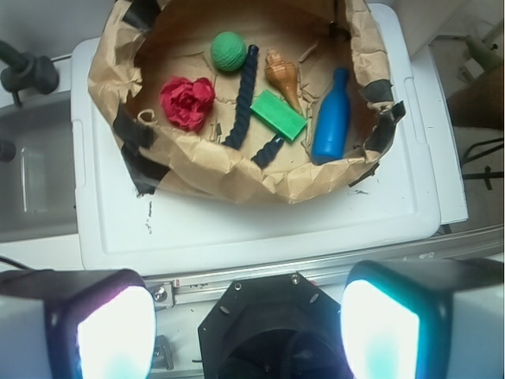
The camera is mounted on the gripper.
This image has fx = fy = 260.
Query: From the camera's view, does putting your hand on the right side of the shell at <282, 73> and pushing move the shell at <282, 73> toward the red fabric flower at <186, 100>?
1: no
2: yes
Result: 2: yes
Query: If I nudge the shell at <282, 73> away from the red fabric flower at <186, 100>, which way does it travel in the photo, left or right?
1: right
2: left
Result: 1: right
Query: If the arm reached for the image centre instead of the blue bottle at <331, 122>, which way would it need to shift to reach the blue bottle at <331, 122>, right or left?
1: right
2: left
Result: 1: right
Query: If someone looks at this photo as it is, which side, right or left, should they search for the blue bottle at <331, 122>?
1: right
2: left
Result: 1: right
